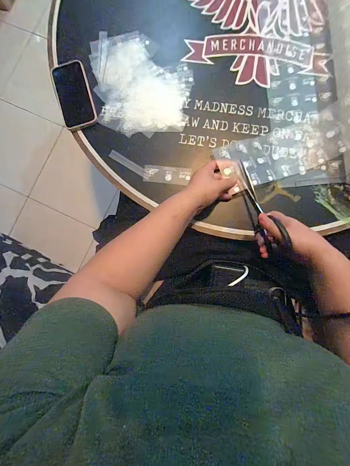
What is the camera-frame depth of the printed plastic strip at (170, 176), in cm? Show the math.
Opposite edges: (143, 172), (190, 177)
Actual size across the view ~ 10.3 cm
Size in the image = sqrt((190 - 143)**2 + (177 - 172)**2) = 47 px
Focal length ~ 210 px
Depth = focal length * actual size / size in the image = 210 * 10.3 / 47 = 46.0 cm
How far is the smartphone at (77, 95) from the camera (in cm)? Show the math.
Opposite edges: (64, 63), (84, 127)
Actual size across the view ~ 14.9 cm
Size in the image = sqrt((84 - 64)**2 + (127 - 63)**2) = 67 px
Depth = focal length * actual size / size in the image = 210 * 14.9 / 67 = 46.7 cm
